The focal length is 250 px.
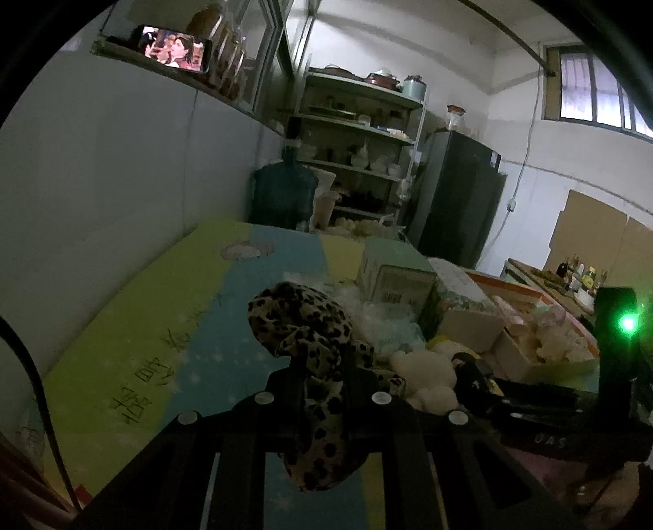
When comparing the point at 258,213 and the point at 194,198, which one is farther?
the point at 258,213

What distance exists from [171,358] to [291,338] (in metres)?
0.13

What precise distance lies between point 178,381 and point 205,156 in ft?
1.45

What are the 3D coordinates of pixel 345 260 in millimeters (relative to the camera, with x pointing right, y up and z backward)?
(34, 36, -392)

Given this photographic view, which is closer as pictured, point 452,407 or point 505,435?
point 505,435

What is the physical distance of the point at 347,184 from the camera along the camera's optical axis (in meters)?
2.06

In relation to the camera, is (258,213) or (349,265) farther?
(258,213)

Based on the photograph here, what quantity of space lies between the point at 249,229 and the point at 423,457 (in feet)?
1.48

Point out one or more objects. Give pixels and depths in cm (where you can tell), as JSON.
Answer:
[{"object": "leopard-print soft cloth", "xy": [303, 323], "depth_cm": 11.5}, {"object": "dark fridge", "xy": [456, 196], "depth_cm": 172.8}, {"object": "water jug", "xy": [283, 191]}, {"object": "wall", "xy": [103, 183]}, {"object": "coloured foam mat", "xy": [135, 326], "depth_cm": 17.8}]

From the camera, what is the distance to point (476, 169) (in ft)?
5.21

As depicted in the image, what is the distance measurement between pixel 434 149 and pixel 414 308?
206.4 centimetres

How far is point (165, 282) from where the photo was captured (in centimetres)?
24.8

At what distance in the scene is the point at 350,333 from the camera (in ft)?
0.40

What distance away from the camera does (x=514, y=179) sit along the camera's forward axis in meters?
1.57

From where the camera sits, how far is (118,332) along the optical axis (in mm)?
165

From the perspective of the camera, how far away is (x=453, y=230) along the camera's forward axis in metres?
1.87

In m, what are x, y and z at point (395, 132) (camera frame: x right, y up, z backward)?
(0.587, 1.251, -1.728)

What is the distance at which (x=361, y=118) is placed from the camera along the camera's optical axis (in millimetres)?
1793
